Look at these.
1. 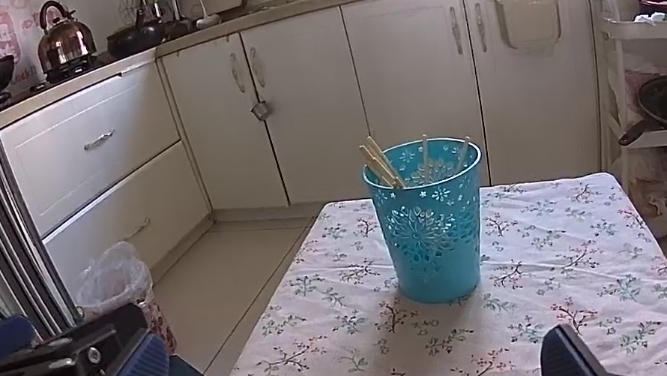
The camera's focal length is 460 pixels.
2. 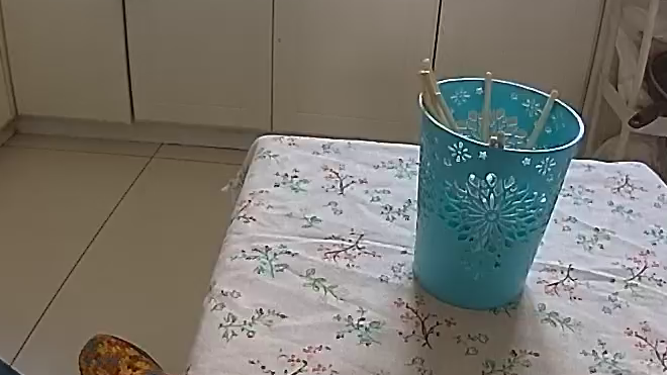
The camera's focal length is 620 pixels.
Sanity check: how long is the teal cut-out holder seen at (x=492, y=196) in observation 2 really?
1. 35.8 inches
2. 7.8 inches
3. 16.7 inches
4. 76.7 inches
2
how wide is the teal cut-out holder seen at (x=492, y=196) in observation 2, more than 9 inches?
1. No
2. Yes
1
